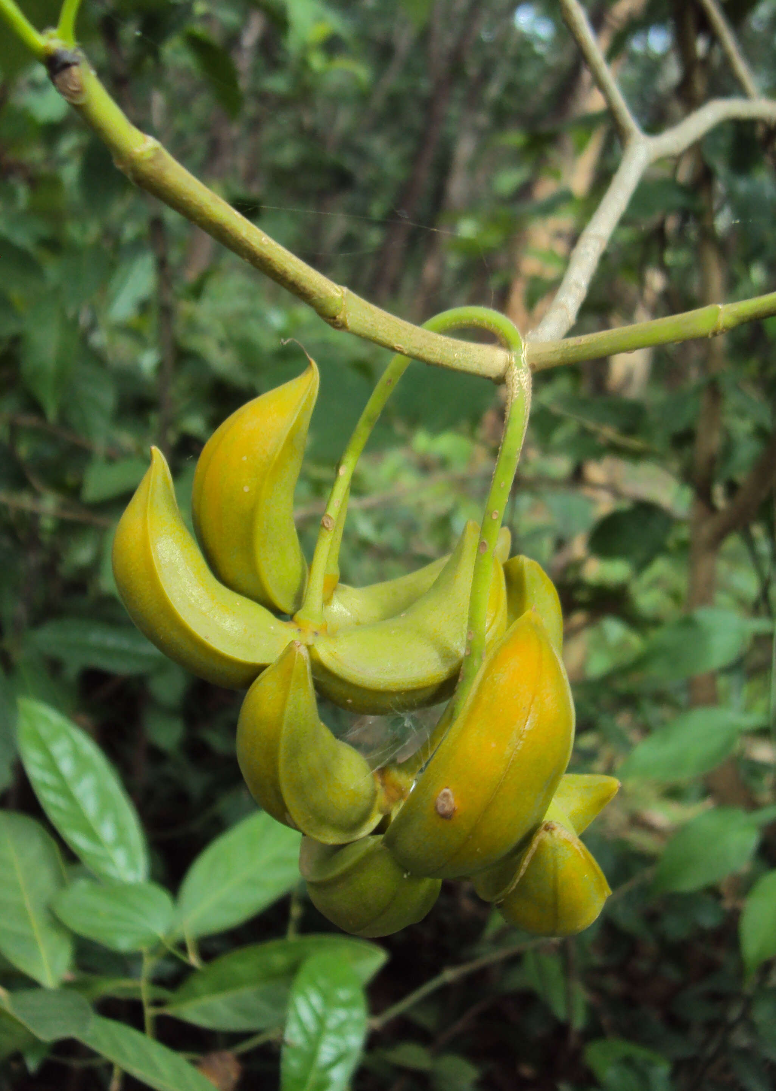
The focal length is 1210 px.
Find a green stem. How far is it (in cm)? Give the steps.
Position in the image: (244, 231)
Edge pixels: (0, 9), (502, 375)
Size in pixels = √((502 - 0)² + (375 - 9)²) = 621 px
Physical size ≈ 10.0 cm
Depth = focal length × physical size / size in pixels = 1210 × 10.0 / 621 = 19.5 cm
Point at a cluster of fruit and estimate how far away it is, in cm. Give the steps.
Position in the image: (371, 668)
Edge pixels: (157, 454), (581, 925)
Size in pixels = √((581 - 157)² + (925 - 454)²) = 634 px
Physical size ≈ 12.5 cm
Depth = focal length × physical size / size in pixels = 1210 × 12.5 / 634 = 23.9 cm
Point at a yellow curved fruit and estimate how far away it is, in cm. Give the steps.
Position in the image: (490, 761)
Edge pixels: (433, 875), (551, 644)
Size in pixels = √((551 - 433)² + (875 - 644)²) = 259 px
Physical size ≈ 4.6 cm
Depth = focal length × physical size / size in pixels = 1210 × 4.6 / 259 = 21.5 cm
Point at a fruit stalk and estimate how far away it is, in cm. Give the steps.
Position in the image: (495, 504)
Edge pixels: (456, 713), (519, 334)
Size in pixels = √((519 - 456)² + (713 - 334)²) = 384 px
Physical size ≈ 7.3 cm
Depth = focal length × physical size / size in pixels = 1210 × 7.3 / 384 = 23.0 cm
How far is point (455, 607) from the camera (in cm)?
25.0
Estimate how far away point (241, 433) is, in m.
0.245
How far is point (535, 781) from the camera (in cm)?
21.7
